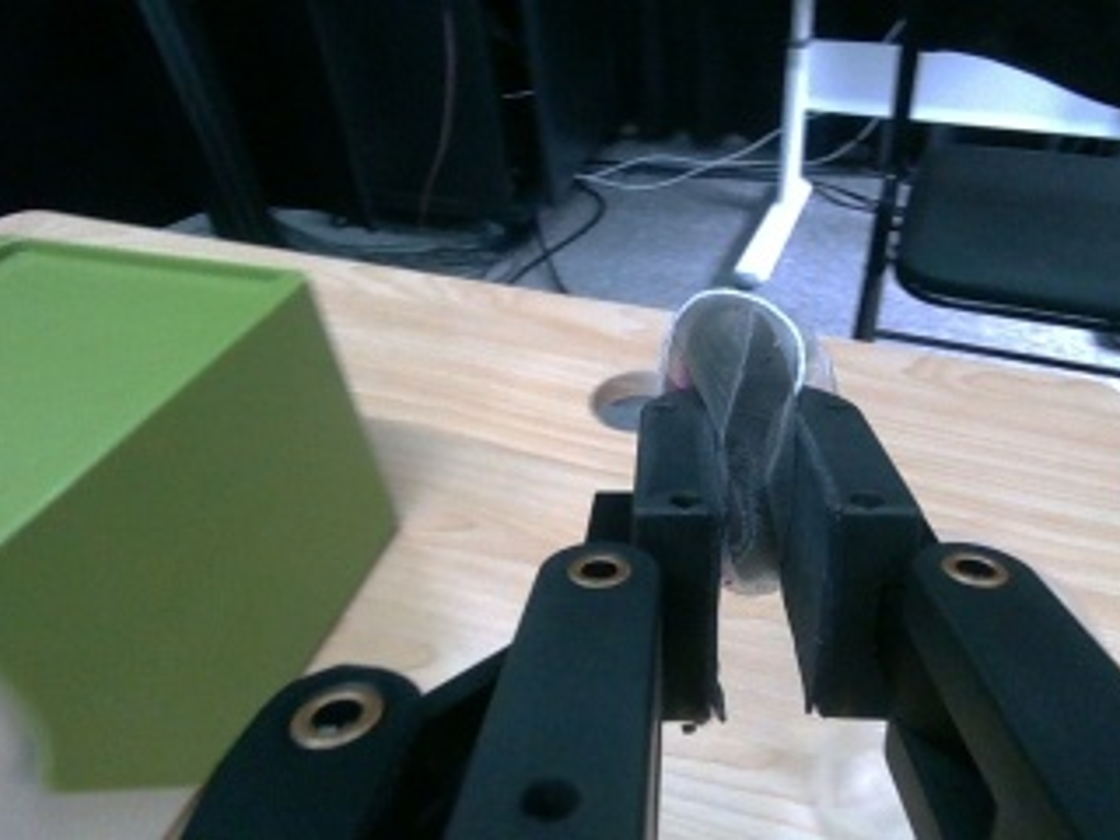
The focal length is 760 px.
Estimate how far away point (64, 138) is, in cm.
120.9
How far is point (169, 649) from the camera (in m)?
0.22
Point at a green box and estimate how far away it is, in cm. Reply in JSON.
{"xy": [155, 477], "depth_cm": 20.6}
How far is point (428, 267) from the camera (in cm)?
165.5
